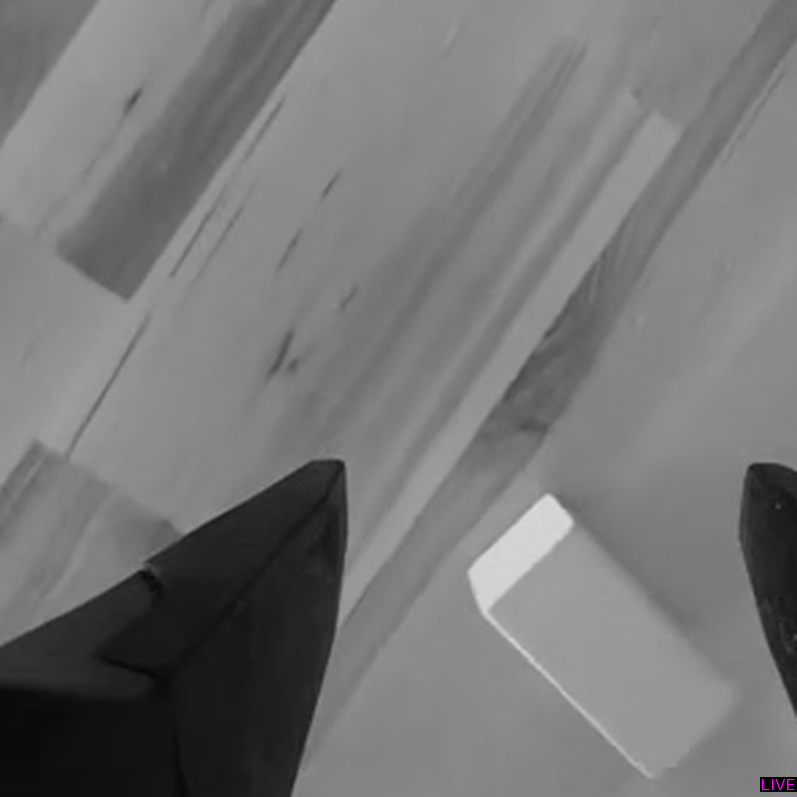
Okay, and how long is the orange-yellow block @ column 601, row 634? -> 6.6 cm
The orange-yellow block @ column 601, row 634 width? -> 3.0 cm
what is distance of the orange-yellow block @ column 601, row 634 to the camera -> 19.5 cm
